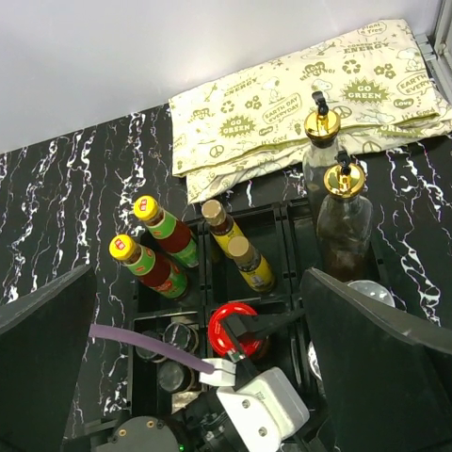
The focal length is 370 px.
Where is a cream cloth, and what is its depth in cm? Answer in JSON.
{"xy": [237, 124], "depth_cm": 71.6}
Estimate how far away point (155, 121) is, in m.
0.84
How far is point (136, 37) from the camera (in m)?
0.70
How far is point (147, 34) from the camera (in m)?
0.69
